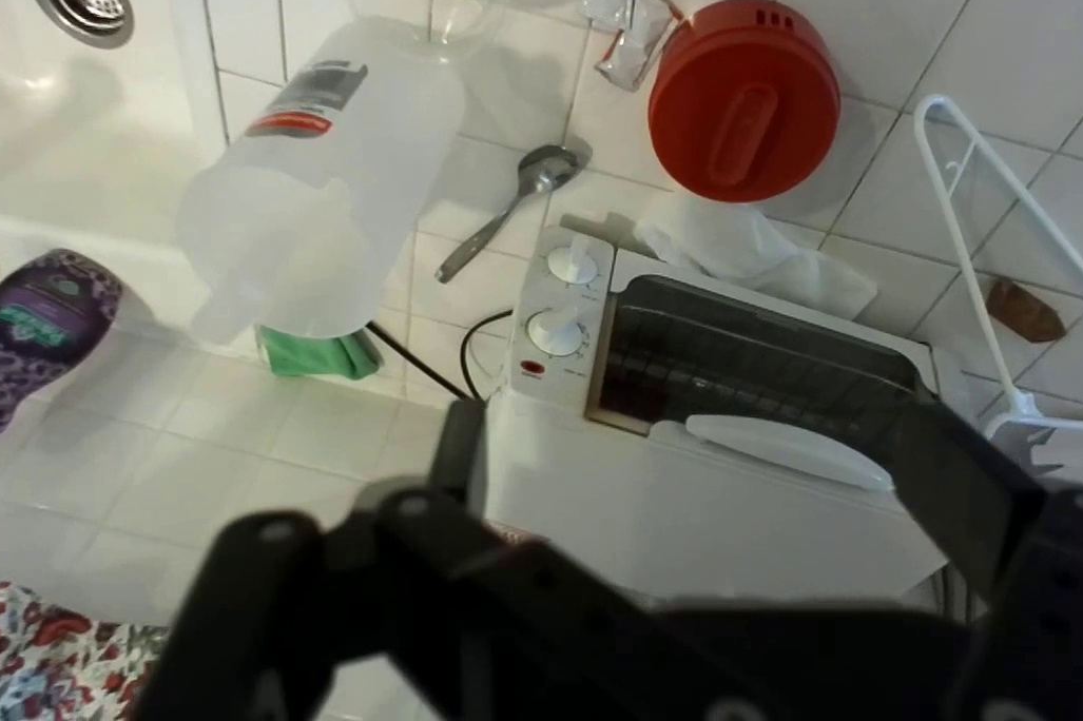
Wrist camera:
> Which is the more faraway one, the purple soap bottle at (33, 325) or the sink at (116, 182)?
sink
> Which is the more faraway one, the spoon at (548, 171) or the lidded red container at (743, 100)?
spoon
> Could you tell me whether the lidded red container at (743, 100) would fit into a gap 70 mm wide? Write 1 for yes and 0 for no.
0
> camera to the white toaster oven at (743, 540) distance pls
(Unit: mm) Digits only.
590
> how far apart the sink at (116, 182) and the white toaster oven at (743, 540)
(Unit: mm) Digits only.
760
